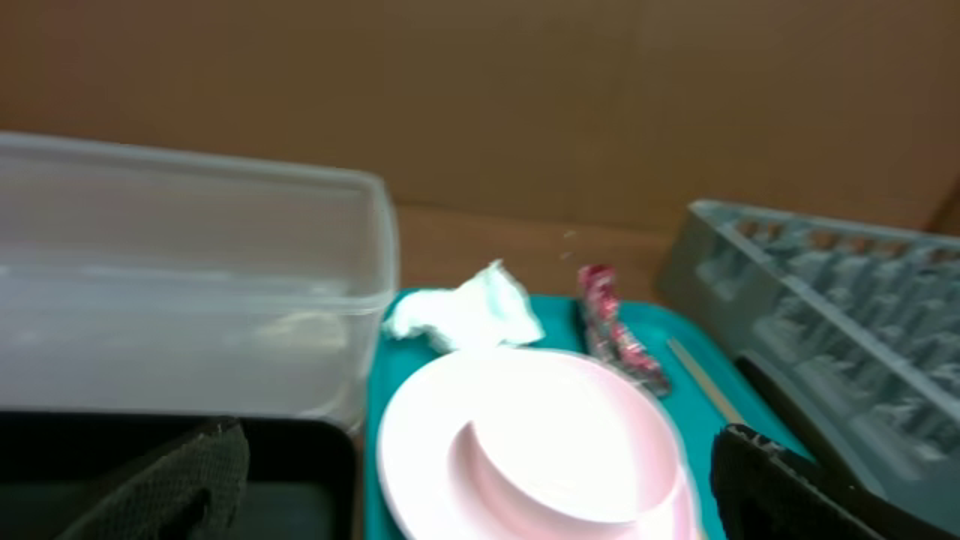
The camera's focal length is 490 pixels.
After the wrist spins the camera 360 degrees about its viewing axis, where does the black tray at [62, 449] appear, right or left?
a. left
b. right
a.
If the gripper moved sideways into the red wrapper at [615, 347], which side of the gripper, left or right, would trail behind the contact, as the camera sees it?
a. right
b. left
b.
